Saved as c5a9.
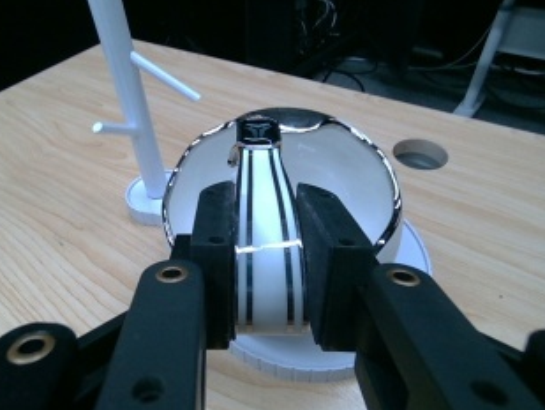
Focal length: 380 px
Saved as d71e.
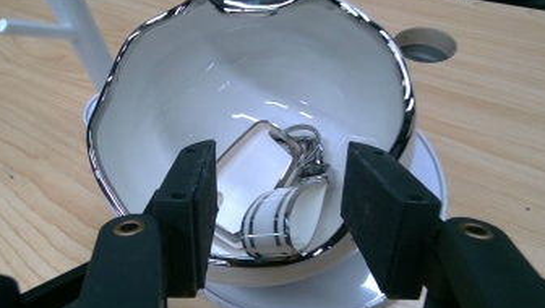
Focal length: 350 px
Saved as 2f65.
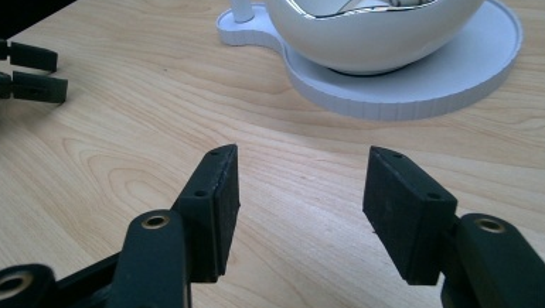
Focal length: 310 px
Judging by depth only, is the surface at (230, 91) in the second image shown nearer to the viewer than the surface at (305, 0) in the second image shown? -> no
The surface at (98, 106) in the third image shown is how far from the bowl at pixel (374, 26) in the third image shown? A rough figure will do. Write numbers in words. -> twenty-five centimetres
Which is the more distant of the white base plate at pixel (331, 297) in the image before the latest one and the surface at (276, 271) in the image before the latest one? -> the white base plate at pixel (331, 297) in the image before the latest one
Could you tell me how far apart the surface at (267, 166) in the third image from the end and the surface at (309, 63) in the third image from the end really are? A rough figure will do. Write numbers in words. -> one hundred sixty-seven centimetres
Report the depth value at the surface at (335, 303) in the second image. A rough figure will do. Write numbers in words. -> sixteen centimetres
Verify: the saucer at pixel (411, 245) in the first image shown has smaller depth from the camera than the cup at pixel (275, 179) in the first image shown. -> no
